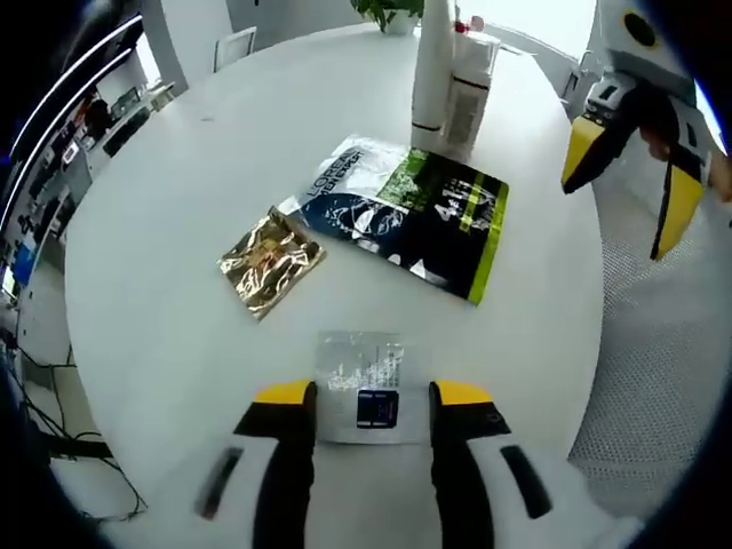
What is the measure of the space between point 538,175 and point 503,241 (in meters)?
0.115

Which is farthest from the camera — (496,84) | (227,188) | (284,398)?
(496,84)

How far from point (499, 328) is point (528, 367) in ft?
0.113

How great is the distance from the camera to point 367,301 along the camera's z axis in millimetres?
144

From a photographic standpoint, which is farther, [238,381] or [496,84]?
[496,84]

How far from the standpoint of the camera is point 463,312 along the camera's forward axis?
5.43 inches

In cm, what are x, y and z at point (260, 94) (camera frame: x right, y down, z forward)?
(-19.7, -31.8, 30.6)

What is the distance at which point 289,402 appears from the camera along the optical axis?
0.265 feet

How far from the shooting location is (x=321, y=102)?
260mm

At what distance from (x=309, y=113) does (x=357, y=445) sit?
1.090 ft

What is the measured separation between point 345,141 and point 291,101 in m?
0.164

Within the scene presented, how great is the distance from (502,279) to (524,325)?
35mm

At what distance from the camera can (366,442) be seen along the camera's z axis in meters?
0.109

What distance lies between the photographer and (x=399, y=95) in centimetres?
26.3

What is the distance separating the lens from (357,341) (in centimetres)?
13.3

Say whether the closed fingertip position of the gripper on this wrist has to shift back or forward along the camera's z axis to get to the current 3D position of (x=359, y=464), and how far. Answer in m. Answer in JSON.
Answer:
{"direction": "back", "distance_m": 0.022}

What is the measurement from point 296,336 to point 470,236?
0.133 meters

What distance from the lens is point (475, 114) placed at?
0.146 m

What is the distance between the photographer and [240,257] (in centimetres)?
15.9

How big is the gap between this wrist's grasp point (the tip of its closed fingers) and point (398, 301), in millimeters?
43

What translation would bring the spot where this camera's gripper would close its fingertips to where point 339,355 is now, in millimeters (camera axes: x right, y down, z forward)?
(-16, -4, 6)

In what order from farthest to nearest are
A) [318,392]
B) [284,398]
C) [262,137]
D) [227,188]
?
1. [262,137]
2. [227,188]
3. [318,392]
4. [284,398]

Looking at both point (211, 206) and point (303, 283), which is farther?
point (211, 206)

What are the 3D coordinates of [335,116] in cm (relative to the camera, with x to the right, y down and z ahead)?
(-4.2, -18.6, 23.9)

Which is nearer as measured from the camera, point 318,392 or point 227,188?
point 318,392

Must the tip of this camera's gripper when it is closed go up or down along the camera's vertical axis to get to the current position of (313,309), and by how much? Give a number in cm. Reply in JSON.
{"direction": "up", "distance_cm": 2.9}

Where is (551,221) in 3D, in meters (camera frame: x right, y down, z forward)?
(0.161, -0.047, 0.167)
